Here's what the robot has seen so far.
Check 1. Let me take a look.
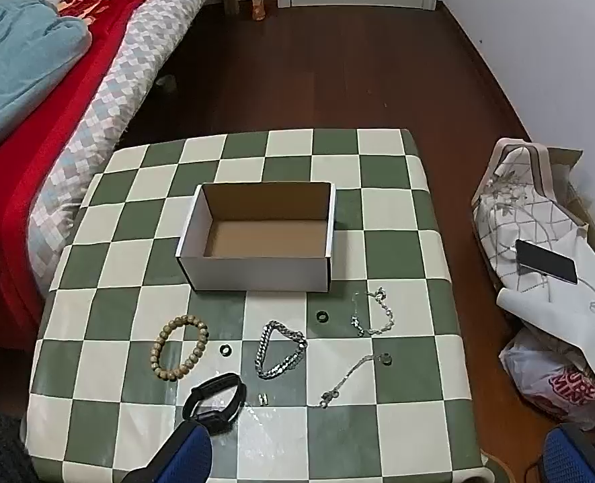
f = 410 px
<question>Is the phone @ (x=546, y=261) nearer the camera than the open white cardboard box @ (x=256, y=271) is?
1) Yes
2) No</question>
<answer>2</answer>
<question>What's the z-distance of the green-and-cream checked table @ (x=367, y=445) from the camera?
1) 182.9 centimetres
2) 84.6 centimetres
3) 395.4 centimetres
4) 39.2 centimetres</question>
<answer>4</answer>
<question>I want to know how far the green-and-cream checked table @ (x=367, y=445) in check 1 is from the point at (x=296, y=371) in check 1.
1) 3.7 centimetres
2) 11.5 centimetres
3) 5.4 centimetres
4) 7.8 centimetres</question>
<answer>2</answer>
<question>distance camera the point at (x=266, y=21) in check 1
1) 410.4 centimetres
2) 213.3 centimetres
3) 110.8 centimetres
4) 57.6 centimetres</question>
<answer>2</answer>
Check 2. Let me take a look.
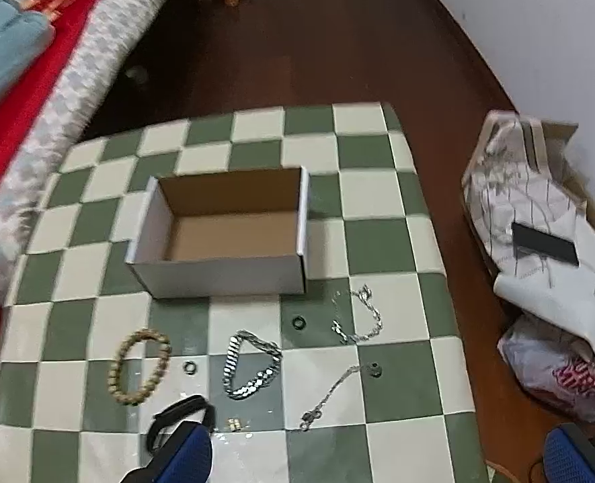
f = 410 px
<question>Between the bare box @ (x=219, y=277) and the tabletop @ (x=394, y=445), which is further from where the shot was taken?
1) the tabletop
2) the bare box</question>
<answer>2</answer>
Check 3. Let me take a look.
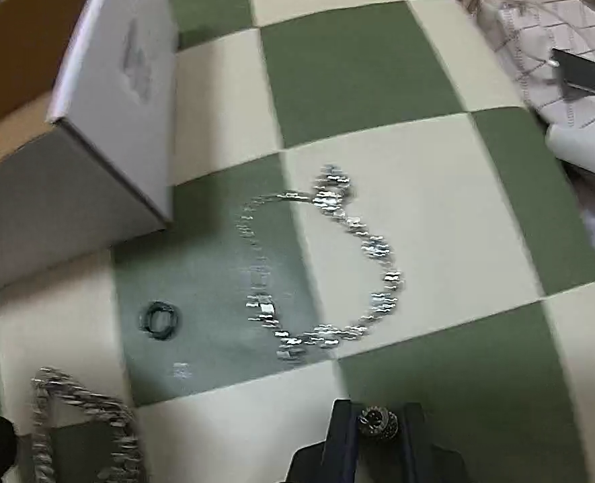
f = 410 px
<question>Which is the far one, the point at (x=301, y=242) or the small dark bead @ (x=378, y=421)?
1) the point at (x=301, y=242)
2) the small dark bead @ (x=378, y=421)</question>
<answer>1</answer>
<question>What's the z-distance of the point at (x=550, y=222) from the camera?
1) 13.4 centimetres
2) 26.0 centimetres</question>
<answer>1</answer>
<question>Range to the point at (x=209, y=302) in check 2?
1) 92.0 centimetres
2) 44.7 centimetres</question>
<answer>2</answer>
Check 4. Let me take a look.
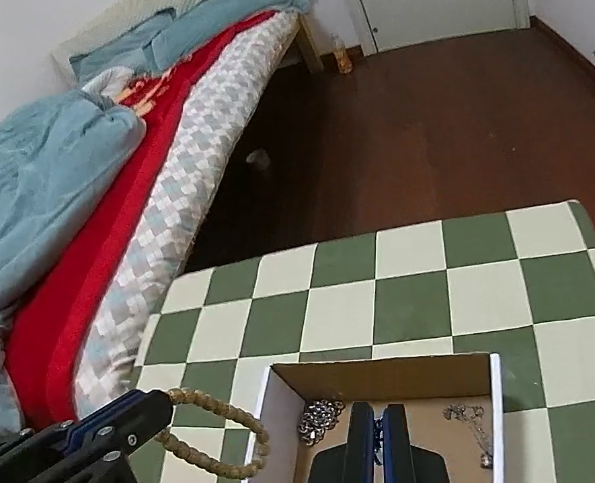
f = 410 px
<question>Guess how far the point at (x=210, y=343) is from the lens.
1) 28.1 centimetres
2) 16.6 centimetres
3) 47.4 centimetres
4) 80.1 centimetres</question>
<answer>3</answer>
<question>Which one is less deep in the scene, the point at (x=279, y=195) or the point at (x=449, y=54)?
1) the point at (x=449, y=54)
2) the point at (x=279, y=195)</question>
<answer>2</answer>
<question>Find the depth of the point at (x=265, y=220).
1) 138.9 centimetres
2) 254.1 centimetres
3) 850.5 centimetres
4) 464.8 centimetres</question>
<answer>1</answer>
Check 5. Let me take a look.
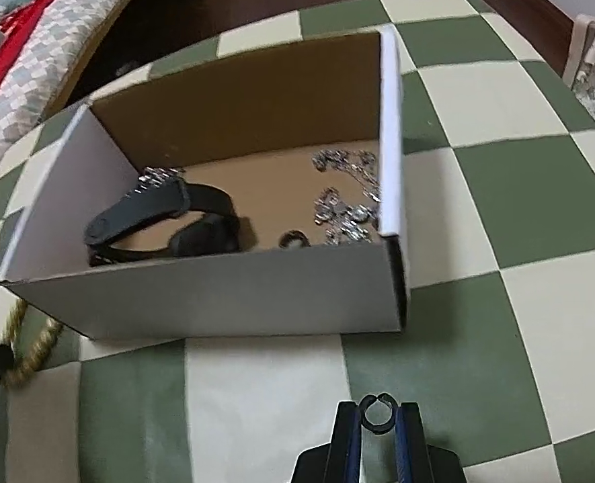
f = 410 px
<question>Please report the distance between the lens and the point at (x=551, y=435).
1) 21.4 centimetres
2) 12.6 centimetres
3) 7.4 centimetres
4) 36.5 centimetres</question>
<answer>2</answer>
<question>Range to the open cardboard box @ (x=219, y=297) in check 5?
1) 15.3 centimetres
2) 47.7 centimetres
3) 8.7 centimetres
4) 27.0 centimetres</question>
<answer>1</answer>
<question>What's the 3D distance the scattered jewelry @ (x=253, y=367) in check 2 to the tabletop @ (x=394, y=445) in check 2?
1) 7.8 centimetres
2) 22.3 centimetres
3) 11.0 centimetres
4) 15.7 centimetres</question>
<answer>4</answer>
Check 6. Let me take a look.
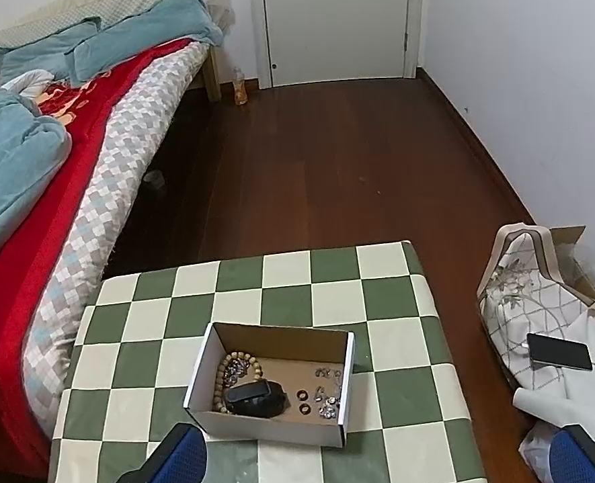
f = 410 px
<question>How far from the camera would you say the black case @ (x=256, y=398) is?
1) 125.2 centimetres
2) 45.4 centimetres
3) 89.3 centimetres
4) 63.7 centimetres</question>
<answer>2</answer>
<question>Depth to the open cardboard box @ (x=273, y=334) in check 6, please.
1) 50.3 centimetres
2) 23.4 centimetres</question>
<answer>1</answer>
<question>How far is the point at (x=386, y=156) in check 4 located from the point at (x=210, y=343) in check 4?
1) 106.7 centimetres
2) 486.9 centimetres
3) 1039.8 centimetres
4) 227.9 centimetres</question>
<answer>1</answer>
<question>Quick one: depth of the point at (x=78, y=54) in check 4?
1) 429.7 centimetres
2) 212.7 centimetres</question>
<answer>2</answer>
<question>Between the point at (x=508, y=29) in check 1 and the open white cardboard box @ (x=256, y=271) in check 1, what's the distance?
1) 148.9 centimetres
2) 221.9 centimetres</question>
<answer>1</answer>
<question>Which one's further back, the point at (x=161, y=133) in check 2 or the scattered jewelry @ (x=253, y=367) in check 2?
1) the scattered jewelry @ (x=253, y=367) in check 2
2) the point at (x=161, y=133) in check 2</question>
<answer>2</answer>
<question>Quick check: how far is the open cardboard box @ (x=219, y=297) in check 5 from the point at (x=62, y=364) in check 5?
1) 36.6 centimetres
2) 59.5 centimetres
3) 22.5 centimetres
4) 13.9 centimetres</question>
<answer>4</answer>
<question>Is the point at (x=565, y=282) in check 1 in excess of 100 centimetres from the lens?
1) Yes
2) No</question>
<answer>2</answer>
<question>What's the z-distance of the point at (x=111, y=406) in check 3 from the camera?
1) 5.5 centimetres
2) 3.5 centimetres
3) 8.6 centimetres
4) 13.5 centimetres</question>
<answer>4</answer>
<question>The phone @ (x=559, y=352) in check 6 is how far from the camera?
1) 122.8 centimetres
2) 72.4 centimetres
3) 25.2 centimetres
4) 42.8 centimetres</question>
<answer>2</answer>
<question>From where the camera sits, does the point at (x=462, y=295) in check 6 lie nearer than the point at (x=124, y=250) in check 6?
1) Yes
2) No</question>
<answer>1</answer>
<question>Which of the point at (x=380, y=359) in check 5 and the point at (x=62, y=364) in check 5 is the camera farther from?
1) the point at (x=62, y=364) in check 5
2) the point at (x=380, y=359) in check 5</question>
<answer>1</answer>
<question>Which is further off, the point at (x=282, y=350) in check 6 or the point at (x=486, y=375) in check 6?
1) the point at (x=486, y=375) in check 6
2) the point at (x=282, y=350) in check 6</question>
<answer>1</answer>
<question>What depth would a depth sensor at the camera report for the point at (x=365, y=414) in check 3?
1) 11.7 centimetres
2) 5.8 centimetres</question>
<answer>1</answer>
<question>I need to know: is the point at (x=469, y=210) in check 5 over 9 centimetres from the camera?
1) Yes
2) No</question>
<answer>1</answer>
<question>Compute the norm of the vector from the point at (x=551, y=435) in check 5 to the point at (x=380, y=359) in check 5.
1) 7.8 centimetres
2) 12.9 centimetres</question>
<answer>1</answer>
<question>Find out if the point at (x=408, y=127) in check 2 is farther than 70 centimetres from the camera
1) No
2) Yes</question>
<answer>2</answer>
